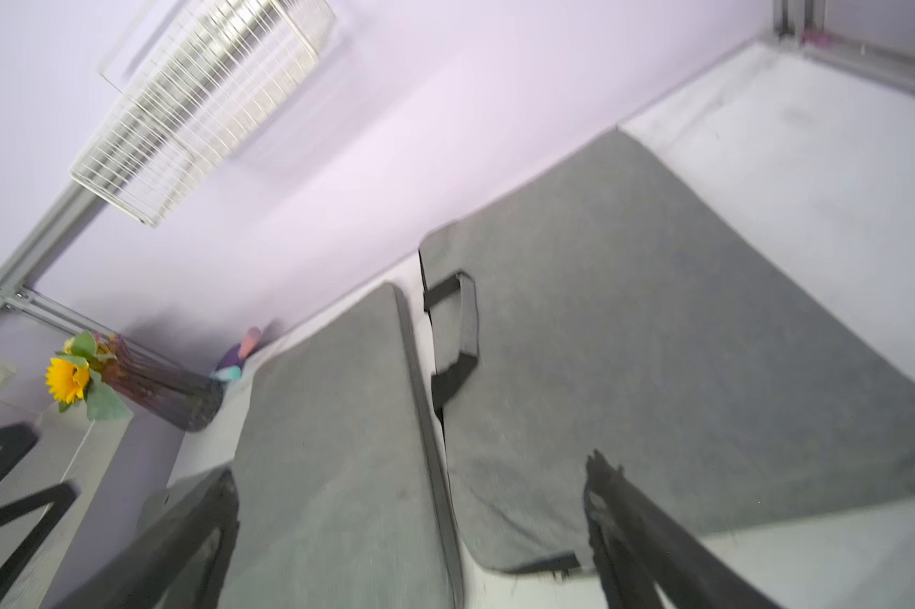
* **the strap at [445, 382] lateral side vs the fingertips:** Right
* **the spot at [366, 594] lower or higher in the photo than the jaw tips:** Lower
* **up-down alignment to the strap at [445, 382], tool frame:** Down 0.178 meters
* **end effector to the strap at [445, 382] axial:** 0.247 meters
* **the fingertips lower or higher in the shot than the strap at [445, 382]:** Lower
